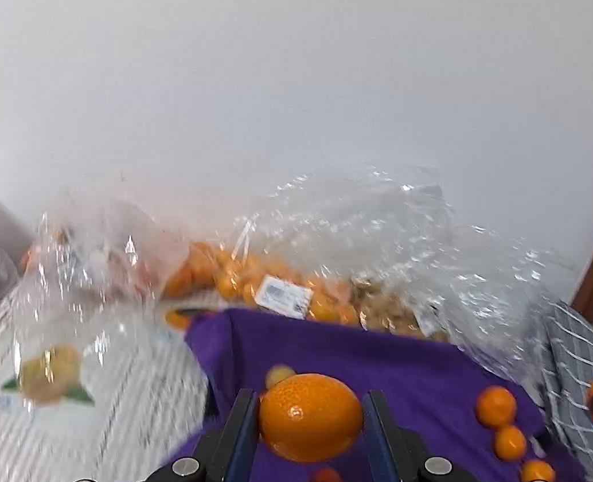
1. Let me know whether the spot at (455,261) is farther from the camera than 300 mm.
Yep.
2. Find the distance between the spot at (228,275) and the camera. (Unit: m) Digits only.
0.406
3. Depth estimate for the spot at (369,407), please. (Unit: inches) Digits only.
3.9
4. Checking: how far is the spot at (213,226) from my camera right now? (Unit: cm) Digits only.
47.2
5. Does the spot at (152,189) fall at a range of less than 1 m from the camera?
Yep.
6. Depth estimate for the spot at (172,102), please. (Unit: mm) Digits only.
423
